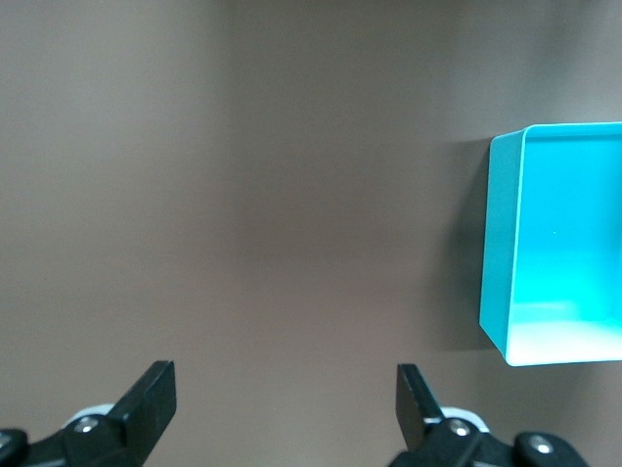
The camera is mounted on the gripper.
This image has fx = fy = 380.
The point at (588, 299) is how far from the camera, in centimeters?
61.1 centimeters

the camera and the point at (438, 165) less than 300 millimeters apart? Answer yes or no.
no

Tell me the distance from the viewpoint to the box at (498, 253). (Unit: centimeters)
53.7 centimeters

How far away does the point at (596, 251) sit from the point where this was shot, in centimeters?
59.5 centimeters

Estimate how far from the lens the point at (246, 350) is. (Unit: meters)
0.610 meters

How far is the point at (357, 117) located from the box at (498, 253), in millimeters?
279 millimeters

